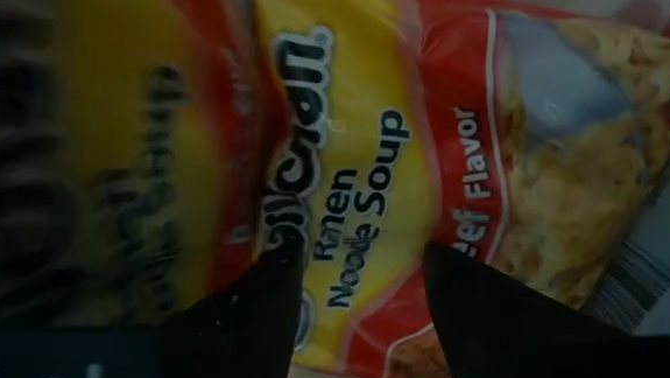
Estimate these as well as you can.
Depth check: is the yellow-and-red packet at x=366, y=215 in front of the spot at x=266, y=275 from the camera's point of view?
No.
